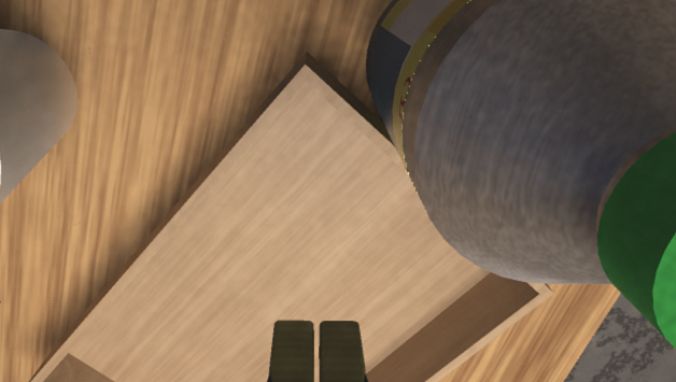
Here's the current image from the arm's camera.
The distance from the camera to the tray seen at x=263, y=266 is 24.4 cm.
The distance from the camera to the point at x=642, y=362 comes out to 126.5 cm.
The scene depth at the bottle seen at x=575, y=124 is 8.0 cm.
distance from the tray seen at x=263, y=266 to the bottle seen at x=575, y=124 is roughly 18.5 cm
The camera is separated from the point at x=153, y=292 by 24.7 cm.
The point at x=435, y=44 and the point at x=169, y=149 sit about 14.8 cm from each other.
